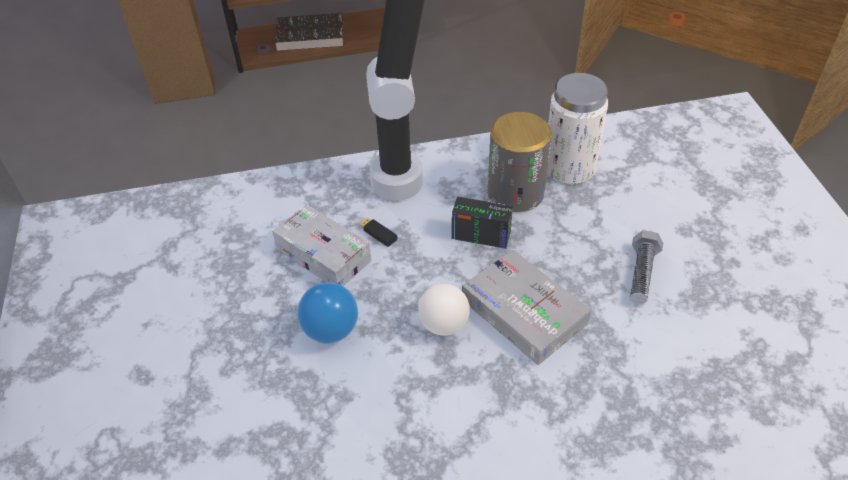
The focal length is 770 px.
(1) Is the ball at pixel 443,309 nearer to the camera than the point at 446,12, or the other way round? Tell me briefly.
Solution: The ball at pixel 443,309 is closest.
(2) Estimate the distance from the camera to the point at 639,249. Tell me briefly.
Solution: About 91.9 cm.
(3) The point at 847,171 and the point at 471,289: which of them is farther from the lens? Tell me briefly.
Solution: Farther: the point at 847,171
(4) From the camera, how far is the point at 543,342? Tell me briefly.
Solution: Roughly 82.4 cm.
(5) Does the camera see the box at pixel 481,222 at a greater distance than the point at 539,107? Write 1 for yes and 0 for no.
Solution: 0
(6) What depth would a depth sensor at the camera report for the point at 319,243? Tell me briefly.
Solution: Its depth is about 91.9 cm.
